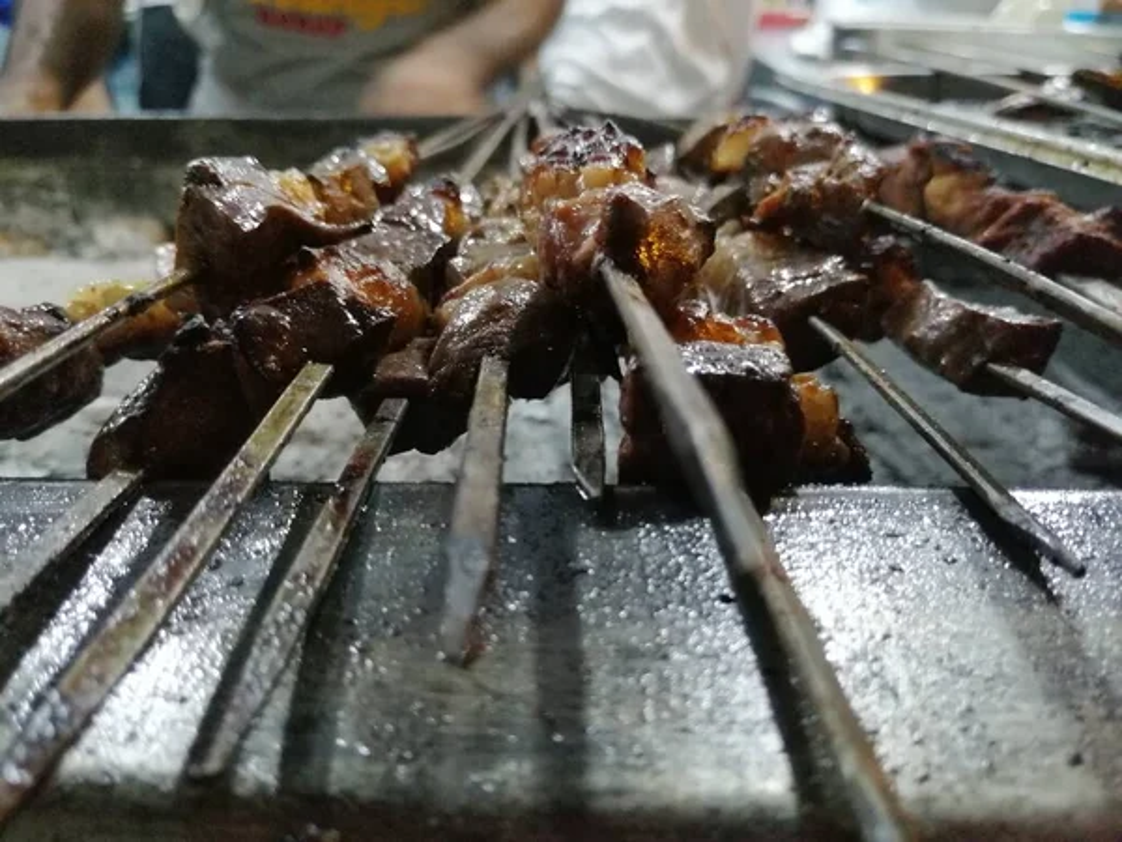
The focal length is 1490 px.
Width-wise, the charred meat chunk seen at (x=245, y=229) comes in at 3.1 cm.
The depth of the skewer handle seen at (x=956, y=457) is 27.2 cm.
